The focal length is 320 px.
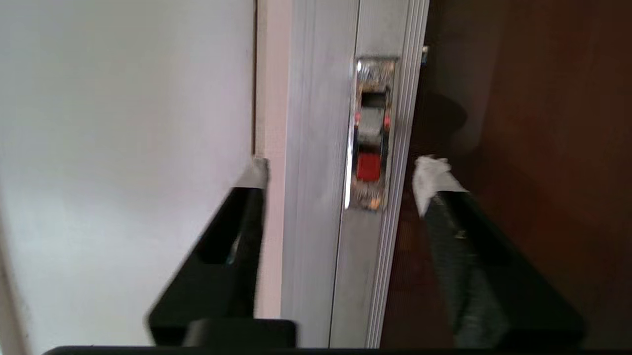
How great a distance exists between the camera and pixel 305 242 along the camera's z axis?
19.9cm

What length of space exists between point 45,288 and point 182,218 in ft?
1.124

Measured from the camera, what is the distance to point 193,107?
0.441 meters

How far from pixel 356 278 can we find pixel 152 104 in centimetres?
40.2

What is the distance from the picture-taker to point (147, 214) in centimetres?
49.7

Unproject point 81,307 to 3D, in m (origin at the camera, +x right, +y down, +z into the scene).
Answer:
(-0.424, 0.235, 0.572)

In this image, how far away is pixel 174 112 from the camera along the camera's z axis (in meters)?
0.449

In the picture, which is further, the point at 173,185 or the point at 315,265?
the point at 173,185

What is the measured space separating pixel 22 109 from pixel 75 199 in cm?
16.1

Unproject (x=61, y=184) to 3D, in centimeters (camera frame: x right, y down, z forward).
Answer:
(-41.9, 1.0, 52.1)

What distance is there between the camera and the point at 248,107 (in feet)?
1.401

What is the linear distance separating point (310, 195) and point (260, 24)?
29.6cm

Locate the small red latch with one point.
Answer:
[367,165]

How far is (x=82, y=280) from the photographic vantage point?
557mm

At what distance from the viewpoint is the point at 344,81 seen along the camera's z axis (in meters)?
0.170

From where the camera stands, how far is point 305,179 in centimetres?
18.9

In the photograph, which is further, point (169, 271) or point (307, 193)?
point (169, 271)

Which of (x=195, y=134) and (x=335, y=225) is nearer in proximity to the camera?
(x=335, y=225)
